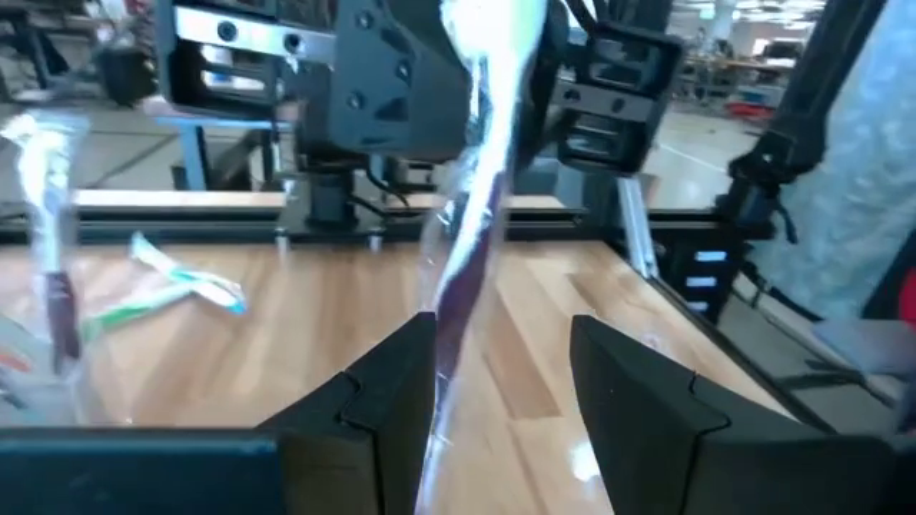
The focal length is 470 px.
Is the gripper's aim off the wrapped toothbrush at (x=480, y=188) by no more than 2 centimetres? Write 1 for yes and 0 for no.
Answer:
0
